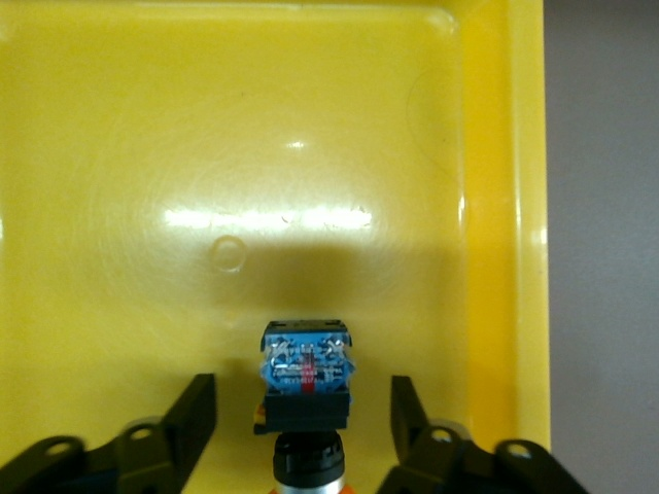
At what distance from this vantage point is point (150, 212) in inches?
6.91

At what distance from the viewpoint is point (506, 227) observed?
0.168m

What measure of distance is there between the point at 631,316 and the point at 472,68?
0.477 feet

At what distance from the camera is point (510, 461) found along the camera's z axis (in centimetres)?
9.8

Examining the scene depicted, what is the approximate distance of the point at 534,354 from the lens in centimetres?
16.6

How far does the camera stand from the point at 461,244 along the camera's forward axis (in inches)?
7.38

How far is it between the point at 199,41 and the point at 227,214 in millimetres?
79

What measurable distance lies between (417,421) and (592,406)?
0.428 ft

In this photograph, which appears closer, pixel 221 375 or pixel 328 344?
pixel 328 344

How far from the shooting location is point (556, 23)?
194 mm

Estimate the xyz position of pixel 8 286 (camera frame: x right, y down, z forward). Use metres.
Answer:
(-0.140, 0.016, 0.170)

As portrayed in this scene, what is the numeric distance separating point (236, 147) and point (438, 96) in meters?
0.097

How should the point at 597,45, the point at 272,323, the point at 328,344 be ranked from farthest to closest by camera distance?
the point at 597,45 > the point at 272,323 > the point at 328,344

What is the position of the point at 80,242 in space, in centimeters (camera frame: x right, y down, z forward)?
(-11.0, -0.3, 17.3)

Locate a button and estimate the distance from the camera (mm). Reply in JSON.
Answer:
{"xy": [307, 376], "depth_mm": 152}

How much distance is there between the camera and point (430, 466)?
0.318ft

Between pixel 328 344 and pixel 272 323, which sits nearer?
pixel 328 344

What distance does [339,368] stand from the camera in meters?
0.153
